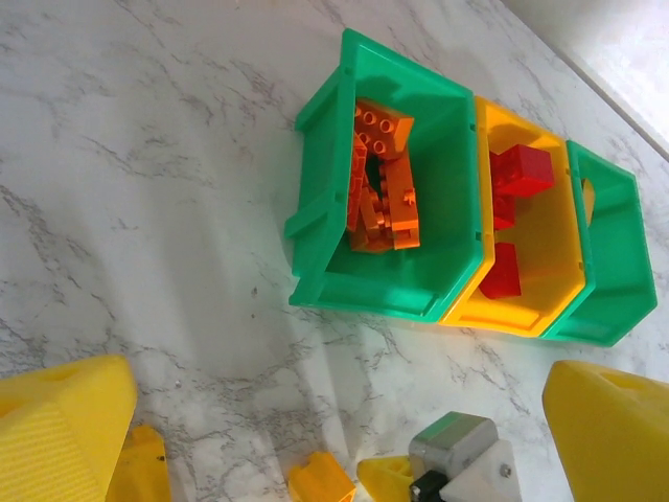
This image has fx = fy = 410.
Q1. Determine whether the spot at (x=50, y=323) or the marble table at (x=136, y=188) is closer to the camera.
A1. spot at (x=50, y=323)

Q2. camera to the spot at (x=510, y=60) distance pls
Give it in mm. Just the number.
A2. 510

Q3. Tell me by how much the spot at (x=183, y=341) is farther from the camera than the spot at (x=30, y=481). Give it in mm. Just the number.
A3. 186

